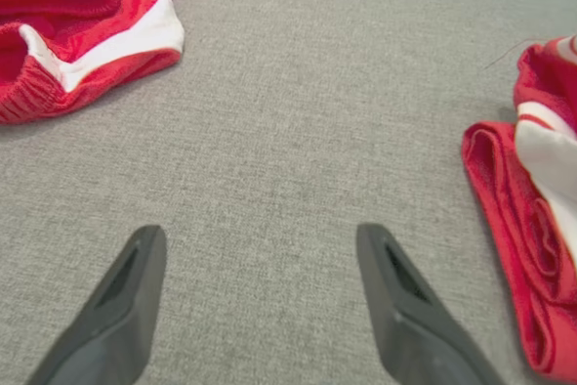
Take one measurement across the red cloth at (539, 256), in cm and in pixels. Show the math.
Actual size ~ 2.0 cm
Edge pixels: (504, 269), (565, 247)
Size in the image = sqrt((565 - 504)**2 + (269 - 247)**2) = 65 px
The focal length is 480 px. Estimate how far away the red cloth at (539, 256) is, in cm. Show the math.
Distance = focal length * actual size / size in the image = 480 * 2.0 / 65 = 14.8 cm
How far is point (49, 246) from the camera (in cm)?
17.1
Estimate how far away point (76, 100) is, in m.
0.216
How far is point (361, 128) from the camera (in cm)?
21.8
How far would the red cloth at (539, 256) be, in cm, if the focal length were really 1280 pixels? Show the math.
Distance = focal length * actual size / size in the image = 1280 * 2.0 / 65 = 39.4 cm
